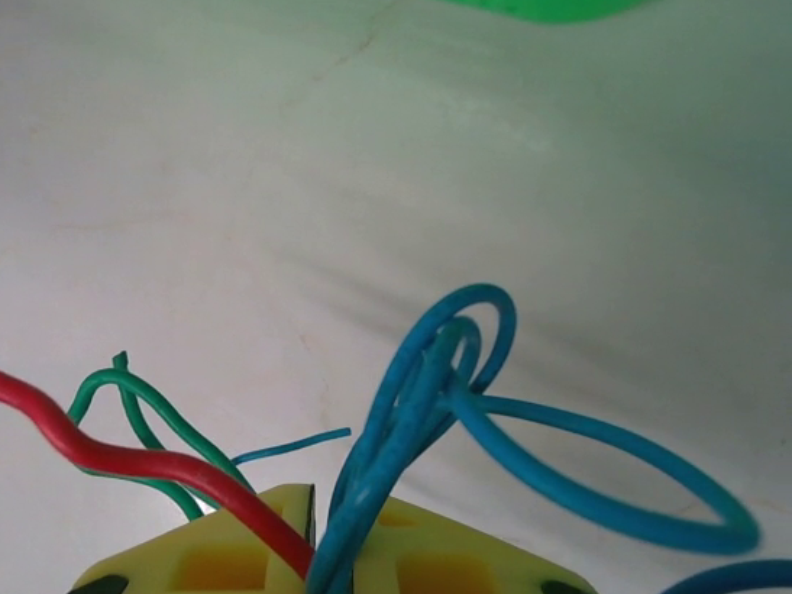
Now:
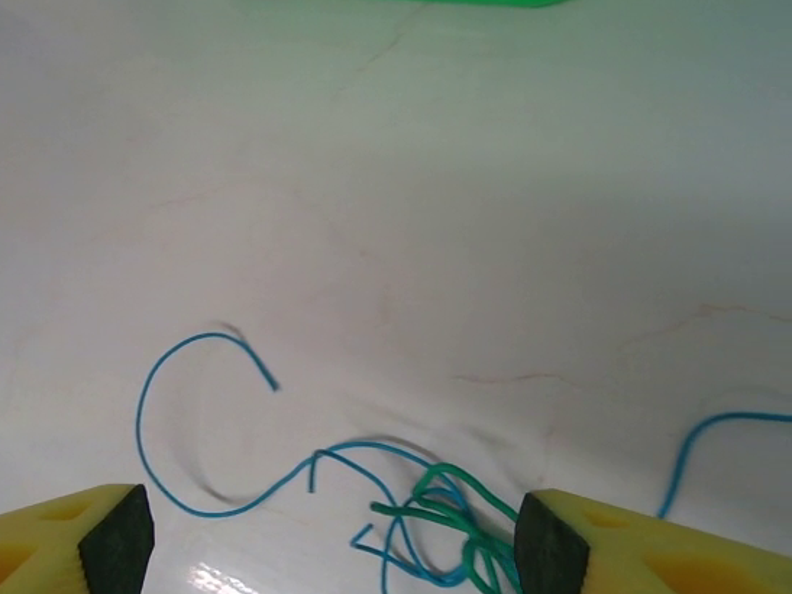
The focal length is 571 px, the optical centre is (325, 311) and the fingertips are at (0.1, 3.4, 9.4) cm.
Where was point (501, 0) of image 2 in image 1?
[511, 15]
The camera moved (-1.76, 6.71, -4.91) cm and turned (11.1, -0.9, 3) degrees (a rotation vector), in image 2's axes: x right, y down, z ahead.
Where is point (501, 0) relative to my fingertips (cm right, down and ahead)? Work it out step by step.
Same point in image 1: (511, 15)
Lens distortion: small
With the camera's turn undone = (511, 15) rotated by (-11.1, 0.9, -3) degrees = (494, 134)
Shift in y = 134 − 0 = 134 px
Pixels from centre = 134 − 311 = -177 px
Depth = (focal length × move down − pixels from centre × move ahead) / shift = (571 × 6.71 − (-177) × (-4.91)) / 134 = (3831.41 − 869.07) / 134 = 2962.34 / 134 = 22.1 cm
Right of the camera ≈ 6.9 cm
Down from the camera ≈ -12.2 cm
Offset = (right, down, depth) − fingertips = (6.9, -12.2, 22.1) − (0.1, 3.4, 9.4) = (6.8, -15.6, 12.7) cm
Between the fingers? no
